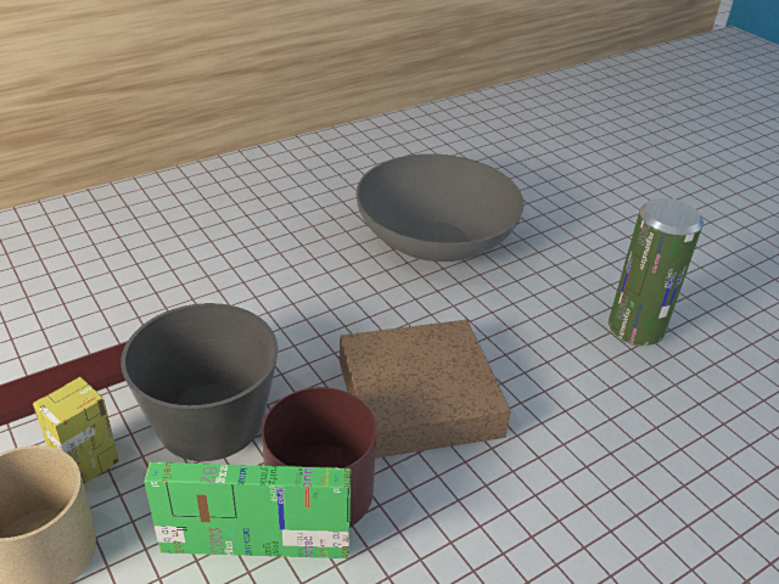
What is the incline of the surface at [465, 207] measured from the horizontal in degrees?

Around 38°.

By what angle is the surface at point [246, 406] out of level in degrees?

Around 79°.

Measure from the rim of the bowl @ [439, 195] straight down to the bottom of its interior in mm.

Around 56 millimetres.

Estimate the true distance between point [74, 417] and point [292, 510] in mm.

Around 170 millimetres.

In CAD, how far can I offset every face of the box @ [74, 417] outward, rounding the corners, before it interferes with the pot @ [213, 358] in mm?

Around 19 millimetres.

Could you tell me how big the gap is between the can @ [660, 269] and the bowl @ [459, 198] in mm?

Around 116 millimetres.

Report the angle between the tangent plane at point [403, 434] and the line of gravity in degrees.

Around 0°.

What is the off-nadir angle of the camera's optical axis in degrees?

Around 51°.

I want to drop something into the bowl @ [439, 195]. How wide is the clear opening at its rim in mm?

Around 168 millimetres.

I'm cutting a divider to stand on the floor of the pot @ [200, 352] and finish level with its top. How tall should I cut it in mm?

Around 74 millimetres.

